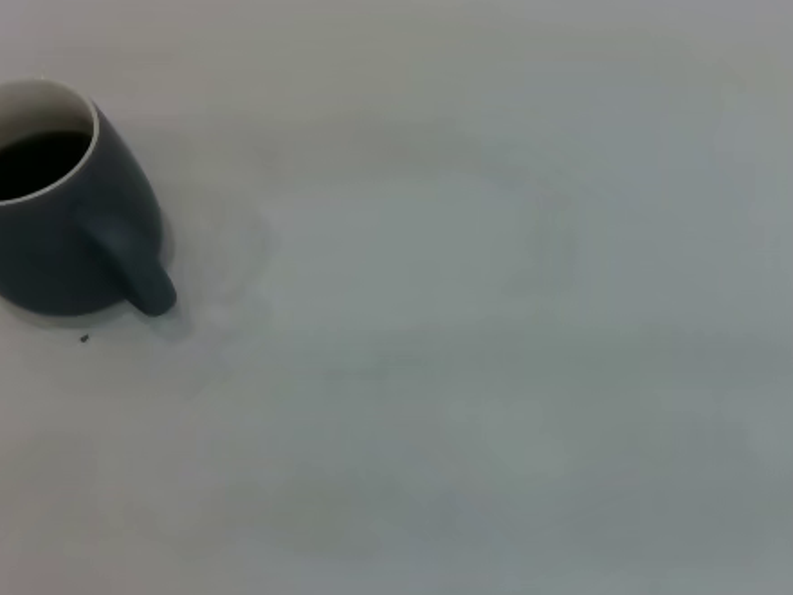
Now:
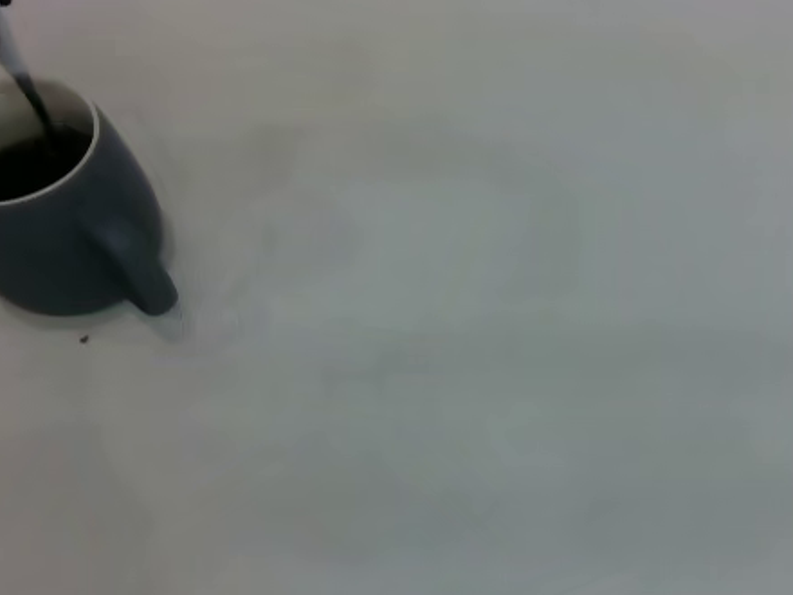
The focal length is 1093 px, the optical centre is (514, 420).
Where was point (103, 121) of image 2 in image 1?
[103, 122]
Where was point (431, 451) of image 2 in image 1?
[429, 451]
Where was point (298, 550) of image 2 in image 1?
[296, 550]
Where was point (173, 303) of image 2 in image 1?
[172, 304]
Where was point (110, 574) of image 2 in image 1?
[109, 573]
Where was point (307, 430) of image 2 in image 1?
[305, 430]
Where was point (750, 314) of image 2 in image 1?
[748, 315]
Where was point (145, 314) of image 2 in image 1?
[143, 314]
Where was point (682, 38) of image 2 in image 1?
[681, 39]
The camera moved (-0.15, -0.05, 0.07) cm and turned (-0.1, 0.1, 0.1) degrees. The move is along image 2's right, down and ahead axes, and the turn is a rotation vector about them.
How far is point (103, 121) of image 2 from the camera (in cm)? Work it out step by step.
In image 1: (103, 122)
Lens distortion: small
Corrected for the turn = (103, 122) rotated by (0.1, -0.1, -0.1) degrees = (100, 120)
Disparity in x = 100 - 103 = -3 px, too small to triangulate
Depth: about 50.9 cm
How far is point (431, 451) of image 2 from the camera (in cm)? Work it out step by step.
In image 1: (429, 451)
Lens distortion: small
Corrected for the turn = (429, 451) rotated by (0.1, -0.1, -0.1) degrees = (427, 449)
Disparity in x = 427 - 431 = -4 px, too small to triangulate
Depth: about 52.6 cm
